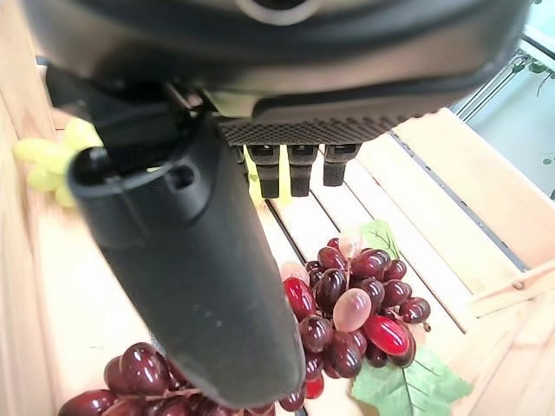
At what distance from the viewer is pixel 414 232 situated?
30.8cm

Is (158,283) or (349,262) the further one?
(349,262)

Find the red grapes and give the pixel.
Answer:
(356, 313)

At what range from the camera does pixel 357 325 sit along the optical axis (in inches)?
6.11

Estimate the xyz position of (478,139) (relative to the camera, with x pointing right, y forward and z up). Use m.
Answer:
(0.190, 0.245, 0.071)

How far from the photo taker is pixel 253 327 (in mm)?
73

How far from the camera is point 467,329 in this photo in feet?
0.779

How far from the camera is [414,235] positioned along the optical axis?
30.6 centimetres

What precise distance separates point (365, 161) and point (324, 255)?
0.663 feet

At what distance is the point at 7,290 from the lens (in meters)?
0.122

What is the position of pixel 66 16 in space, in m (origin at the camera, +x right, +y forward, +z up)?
(-0.031, 0.038, 0.029)

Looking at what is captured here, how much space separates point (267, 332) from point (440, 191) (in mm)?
293

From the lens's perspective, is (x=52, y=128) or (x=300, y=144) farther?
(x=52, y=128)

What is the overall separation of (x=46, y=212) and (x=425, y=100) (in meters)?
0.242

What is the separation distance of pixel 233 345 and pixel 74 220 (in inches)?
7.37

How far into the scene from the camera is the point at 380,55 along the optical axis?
0.046 m

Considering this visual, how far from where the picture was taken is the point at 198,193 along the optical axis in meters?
0.053

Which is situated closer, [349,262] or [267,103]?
[267,103]
